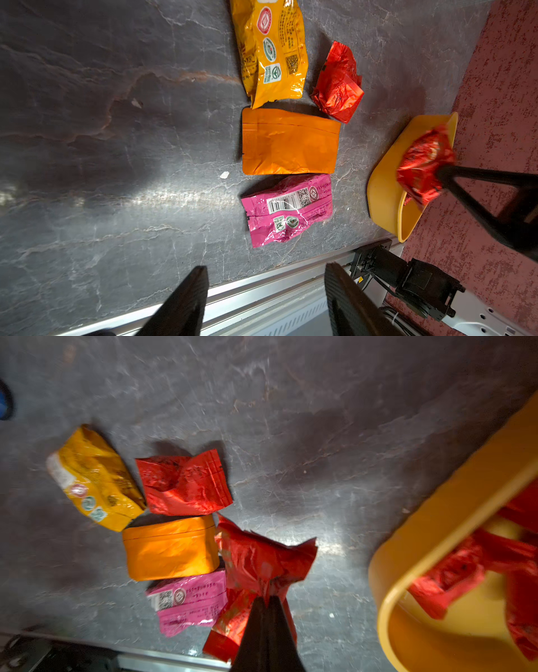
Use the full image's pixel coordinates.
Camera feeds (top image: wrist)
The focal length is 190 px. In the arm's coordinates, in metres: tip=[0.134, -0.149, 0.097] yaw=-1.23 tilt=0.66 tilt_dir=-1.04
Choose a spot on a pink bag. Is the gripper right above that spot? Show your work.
Pink bag: pixel (287, 209)
Where the gripper would land: (203, 198)
Error right in the picture: about 0.075 m
Error up in the picture: about -0.025 m
Picture right, in the arm's axes = (cos(yaw), sin(yaw)) = (cos(-1.23), sin(-1.23)) = (0.334, -0.942)
Picture up, in the arm's axes = (-sin(yaw), cos(yaw)) = (0.942, 0.334)
Move = error right * picture right + error up * picture up = 0.075 * (0.334, -0.942) + (-0.025) * (0.942, 0.334) = (0.001, -0.079) m
New position = tip + move = (0.134, -0.149) + (0.001, -0.079) = (0.135, -0.228) m
Length of the move = sqrt(0.001^2 + (-0.079)^2) = 0.079 m
Lined up (within 0.02 m)? 0.079 >= 0.02, so no
